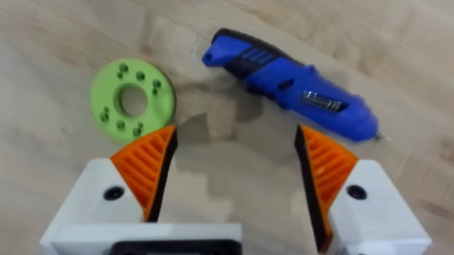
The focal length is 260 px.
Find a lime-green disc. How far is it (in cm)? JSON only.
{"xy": [133, 97], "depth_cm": 28.6}
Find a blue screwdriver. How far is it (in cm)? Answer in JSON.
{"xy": [291, 81], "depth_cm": 25.5}
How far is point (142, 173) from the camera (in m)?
0.134
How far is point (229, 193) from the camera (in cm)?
30.7
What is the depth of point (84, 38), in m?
0.283
